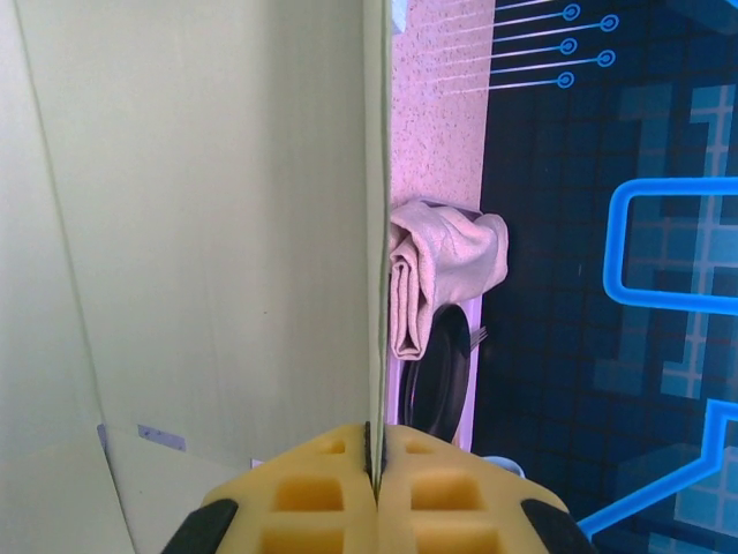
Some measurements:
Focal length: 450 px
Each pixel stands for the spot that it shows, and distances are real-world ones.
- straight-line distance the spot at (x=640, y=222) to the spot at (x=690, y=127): 102 millimeters.
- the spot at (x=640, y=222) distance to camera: 469 millimeters.
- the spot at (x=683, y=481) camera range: 459 millimeters.
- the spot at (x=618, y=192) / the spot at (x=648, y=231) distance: 51 millimeters.
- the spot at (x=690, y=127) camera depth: 447 millimeters.
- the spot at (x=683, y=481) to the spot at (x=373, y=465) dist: 533 millimeters.
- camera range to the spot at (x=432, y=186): 412 millimeters.
